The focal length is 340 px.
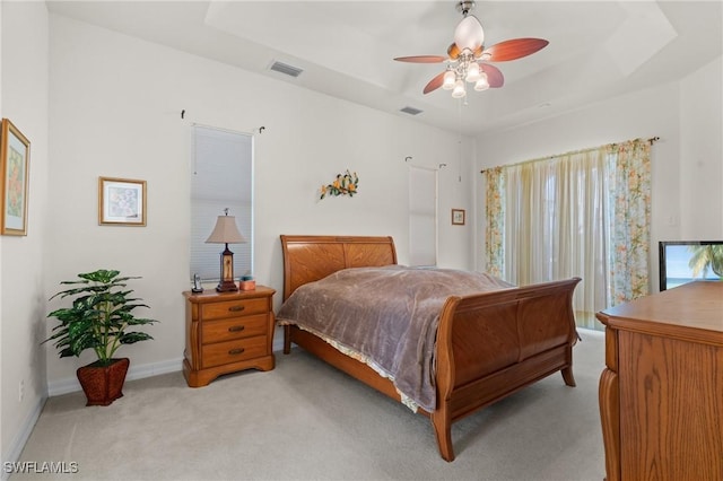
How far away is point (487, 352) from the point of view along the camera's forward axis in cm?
216

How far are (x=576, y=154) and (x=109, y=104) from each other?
17.6ft

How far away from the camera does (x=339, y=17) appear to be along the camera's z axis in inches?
135

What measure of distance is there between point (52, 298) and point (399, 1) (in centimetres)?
391

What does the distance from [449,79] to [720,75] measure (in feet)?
9.62

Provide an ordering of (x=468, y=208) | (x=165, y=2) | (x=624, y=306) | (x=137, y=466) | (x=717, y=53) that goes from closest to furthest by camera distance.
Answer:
(x=624, y=306), (x=137, y=466), (x=165, y=2), (x=717, y=53), (x=468, y=208)

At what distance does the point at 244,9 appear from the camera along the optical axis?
10.0 ft

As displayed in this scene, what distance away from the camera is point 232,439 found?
82.0 inches

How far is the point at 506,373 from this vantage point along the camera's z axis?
2.30 meters

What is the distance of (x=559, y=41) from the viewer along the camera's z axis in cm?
376

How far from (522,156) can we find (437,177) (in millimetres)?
1317

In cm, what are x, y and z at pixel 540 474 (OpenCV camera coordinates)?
(93, 121, 177)

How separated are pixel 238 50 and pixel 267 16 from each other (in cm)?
41

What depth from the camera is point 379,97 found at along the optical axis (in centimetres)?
436

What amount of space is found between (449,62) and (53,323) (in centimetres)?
406

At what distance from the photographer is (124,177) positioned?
3.03 meters

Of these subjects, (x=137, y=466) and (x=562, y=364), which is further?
(x=562, y=364)

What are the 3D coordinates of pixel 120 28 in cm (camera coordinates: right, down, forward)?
(-210, -185, 298)

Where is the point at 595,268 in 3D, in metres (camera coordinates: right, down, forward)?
(3.01, 0.36, 4.40)

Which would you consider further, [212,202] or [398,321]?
[212,202]

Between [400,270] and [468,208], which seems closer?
[400,270]

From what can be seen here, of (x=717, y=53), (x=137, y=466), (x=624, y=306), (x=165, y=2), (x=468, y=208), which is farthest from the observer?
(x=468, y=208)

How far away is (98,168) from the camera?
115 inches
